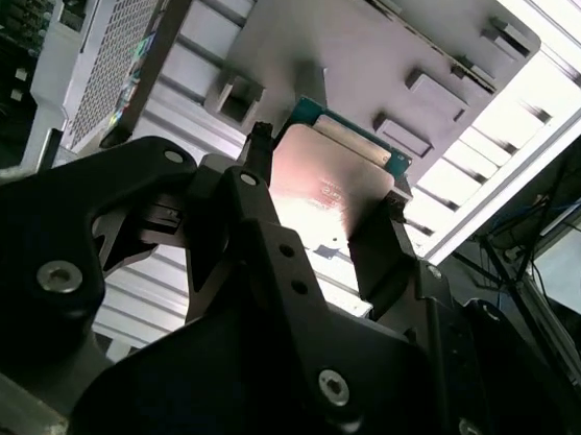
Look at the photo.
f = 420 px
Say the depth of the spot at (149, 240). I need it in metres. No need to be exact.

Approximately 0.10m.

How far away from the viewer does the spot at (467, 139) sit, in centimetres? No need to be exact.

Approximately 40cm.

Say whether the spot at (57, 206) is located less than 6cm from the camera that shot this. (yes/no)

No.

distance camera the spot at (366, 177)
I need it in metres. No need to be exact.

Approximately 0.14m.

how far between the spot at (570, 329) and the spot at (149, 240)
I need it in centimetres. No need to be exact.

Approximately 206cm.

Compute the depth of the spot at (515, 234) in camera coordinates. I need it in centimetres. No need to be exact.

Approximately 141cm.

